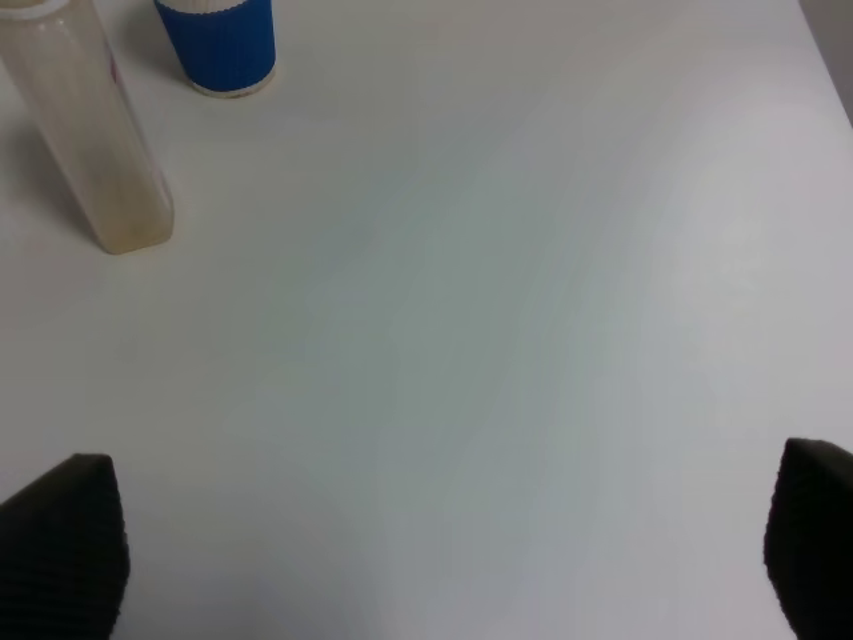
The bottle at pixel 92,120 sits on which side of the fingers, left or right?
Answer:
Left
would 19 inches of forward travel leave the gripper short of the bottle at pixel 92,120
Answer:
No
